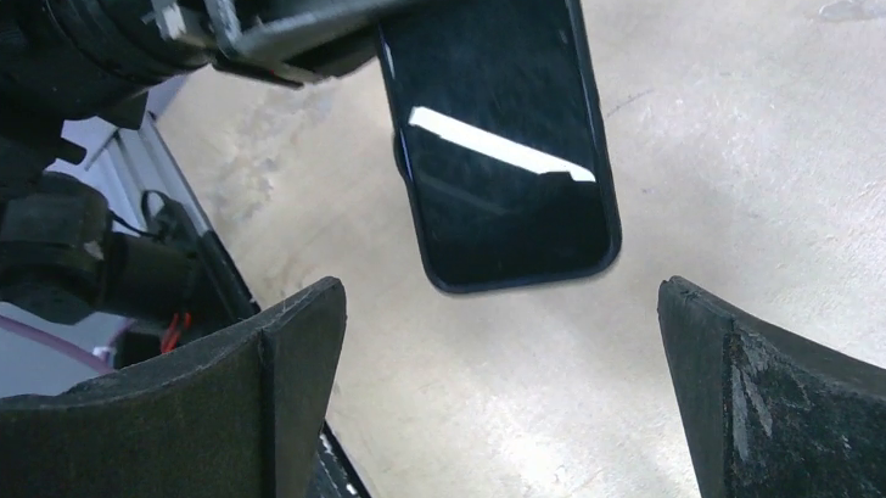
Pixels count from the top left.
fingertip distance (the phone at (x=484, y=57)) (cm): 8.4
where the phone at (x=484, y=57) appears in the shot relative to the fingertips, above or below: above
